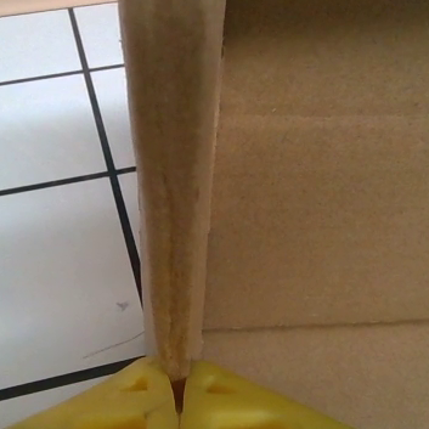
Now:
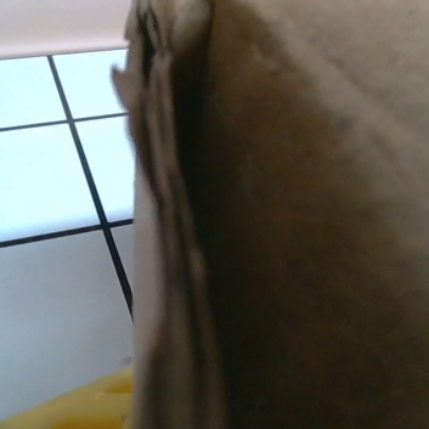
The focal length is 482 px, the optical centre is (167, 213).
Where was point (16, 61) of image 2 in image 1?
[36, 15]
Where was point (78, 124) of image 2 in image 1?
[93, 74]
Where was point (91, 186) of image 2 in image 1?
[101, 134]
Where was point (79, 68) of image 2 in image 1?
[98, 19]
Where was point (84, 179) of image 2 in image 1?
[95, 127]
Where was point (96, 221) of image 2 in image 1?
[103, 168]
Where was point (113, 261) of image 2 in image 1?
[118, 208]
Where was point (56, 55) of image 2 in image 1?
[77, 7]
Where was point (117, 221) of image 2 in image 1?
[123, 168]
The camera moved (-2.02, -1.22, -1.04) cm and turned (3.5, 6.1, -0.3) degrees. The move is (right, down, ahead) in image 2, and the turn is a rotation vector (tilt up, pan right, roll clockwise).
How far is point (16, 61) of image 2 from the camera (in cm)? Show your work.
In image 1: (36, 15)
Lens distortion: small
Corrected for the turn = (36, 15) rotated by (-3.5, -6.1, 0.3) degrees = (-16, 42)
Parallax in x = -16 − 16 = -32 px
Pixels from centre = -16 − 167 = -183 px
Depth = (focal length × move right − pixels from centre × move ahead) / parallax = (482 × (-2.02) − (-183) × (-1.04)) / (-32) = (-973.64 − 190.32) / (-32) = -1163.96 / (-32) = 36.4 cm
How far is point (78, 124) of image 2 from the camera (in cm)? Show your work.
In image 1: (93, 74)
Lens distortion: small
Corrected for the turn = (93, 74) rotated by (-3.5, -6.1, 0.3) degrees = (42, 102)
Parallax in x = 42 − 78 = -36 px
Pixels from centre = 42 − 167 = -125 px
Depth = (focal length × move right − pixels from centre × move ahead) / parallax = (482 × (-2.02) − (-125) × (-1.04)) / (-36) = (-973.64 − 130) / (-36) = -1103.64 / (-36) = 30.7 cm
